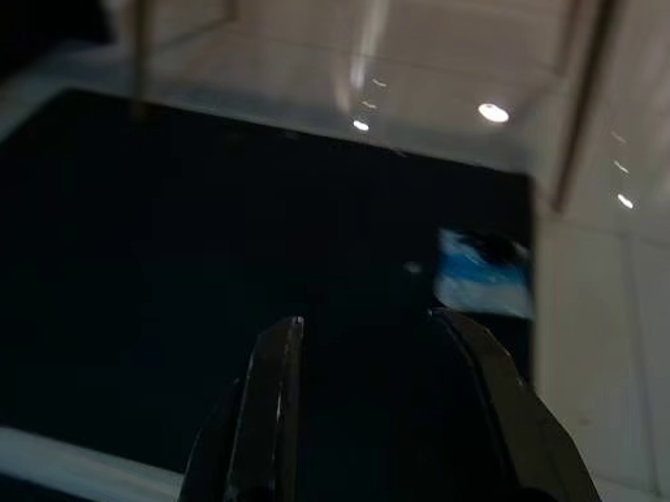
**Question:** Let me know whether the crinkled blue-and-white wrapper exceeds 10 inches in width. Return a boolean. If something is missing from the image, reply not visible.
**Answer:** False

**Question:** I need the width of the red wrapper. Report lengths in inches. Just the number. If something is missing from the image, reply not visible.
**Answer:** not visible

